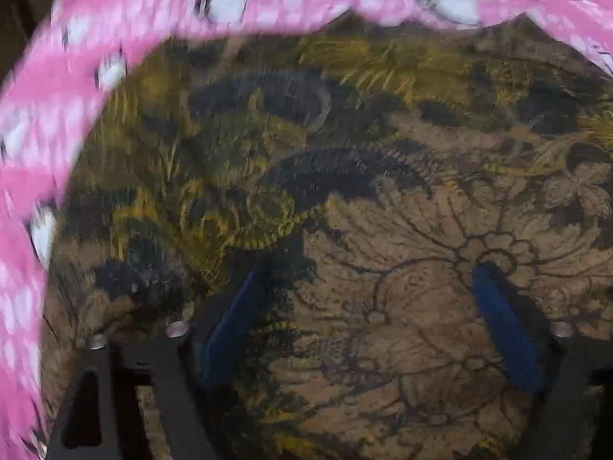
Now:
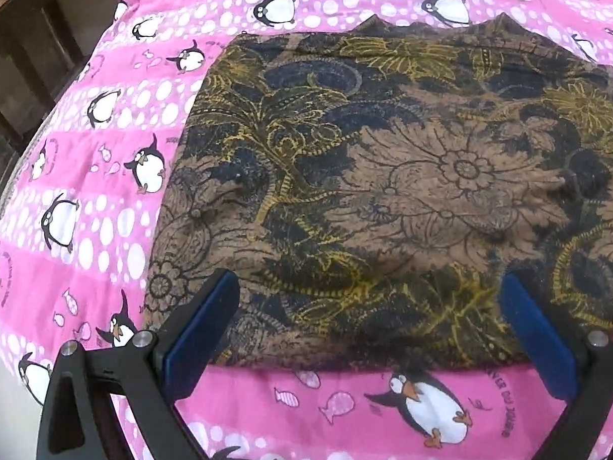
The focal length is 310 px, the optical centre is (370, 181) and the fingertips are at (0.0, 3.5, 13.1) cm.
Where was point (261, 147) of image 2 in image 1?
[170, 234]
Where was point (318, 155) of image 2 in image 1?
[258, 249]
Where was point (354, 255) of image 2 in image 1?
[320, 446]
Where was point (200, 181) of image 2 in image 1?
[83, 291]
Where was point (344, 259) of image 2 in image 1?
[302, 450]
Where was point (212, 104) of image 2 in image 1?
[105, 151]
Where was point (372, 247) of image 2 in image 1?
[350, 435]
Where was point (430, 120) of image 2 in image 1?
[441, 182]
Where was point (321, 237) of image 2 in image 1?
[265, 411]
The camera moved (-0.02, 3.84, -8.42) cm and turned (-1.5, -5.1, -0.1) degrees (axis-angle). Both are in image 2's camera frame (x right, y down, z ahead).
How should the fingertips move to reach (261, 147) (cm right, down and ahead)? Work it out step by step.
Same point in image 1: (170, 234)
Lens distortion: too large to triangulate
Estimated depth ≈ 18.8 cm
Right of the camera ≈ -6.9 cm
Down from the camera ≈ -2.2 cm
Offset = (right, down, depth) - fingertips = (-6.9, -2.2, 18.8) - (0.0, 3.5, 13.1) = (-6.9, -5.7, 5.7) cm
Would the fingertips close on that exact spot? no
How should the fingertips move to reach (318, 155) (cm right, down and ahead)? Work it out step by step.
Same point in image 1: (258, 249)
Lens distortion: small
Without the rotation = (258, 249) rotated by (1.5, 5.1, 0.1) degrees = (289, 239)
Parallax in y = 239 - 155 = 84 px
Pixels from centre = 239 - 181 = 58 px
Depth = (focal length · move down - pixels from centre · move ahead) / parallax = (310 · 3.84 - 58 · (-8.42)) / 84 = (1190.4 - (-488.36)) / 84 = 1678.76 / 84 = 20.0 cm
Right of the camera = (x - centre x) · depth / focal length = (318 - 370) · 20.0 / 310 = -3.4 cm
Down from the camera = (y - centre y) · depth / focal length = (155 - 181) · 20.0 / 310 = -1.7 cm
Offset = (right, down, depth) - fingertips = (-3.4, -1.7, 20.0) - (0.0, 3.5, 13.1) = (-3.4, -5.2, 6.9) cm
Would the fingertips close on that exact spot? no
